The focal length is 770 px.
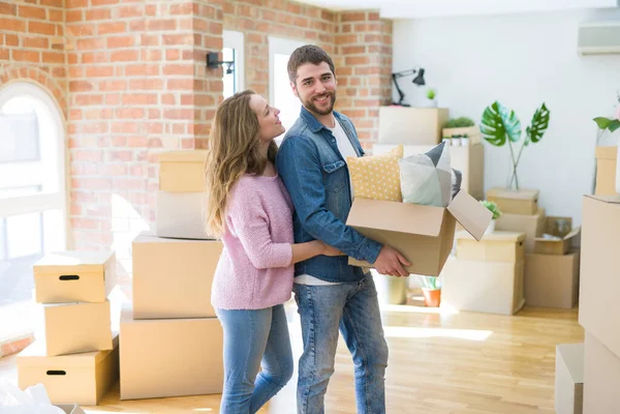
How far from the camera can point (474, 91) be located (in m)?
6.22

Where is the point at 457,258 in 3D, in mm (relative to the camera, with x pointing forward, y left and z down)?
(5414, -1039, 361)

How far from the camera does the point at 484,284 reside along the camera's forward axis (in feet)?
17.4

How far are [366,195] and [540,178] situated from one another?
13.3ft

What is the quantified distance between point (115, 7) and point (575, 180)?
365 centimetres

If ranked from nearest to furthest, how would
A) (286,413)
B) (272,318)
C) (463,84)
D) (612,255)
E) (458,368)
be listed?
(612,255) → (272,318) → (286,413) → (458,368) → (463,84)

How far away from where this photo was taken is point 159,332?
3.59 metres

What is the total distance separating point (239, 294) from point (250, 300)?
41mm

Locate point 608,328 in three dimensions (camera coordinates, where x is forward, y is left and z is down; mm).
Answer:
(2188, -850, 346)

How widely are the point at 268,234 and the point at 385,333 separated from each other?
2.54 metres

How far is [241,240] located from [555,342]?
284cm

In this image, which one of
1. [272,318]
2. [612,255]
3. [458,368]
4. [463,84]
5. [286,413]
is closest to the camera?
[612,255]

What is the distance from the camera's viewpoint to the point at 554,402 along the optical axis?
11.8 feet

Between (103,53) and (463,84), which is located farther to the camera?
(463,84)

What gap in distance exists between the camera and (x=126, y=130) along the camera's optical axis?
4.56 m

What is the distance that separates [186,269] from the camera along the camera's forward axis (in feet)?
11.6

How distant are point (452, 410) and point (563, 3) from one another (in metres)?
3.47

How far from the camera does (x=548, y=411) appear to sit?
3467 mm

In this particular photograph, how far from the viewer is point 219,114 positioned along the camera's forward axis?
244 centimetres

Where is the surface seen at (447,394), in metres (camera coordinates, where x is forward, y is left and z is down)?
(3.71, -0.67, 0.91)

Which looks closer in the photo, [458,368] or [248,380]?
[248,380]

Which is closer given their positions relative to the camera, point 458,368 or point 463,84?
point 458,368

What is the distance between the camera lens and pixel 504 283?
526 cm
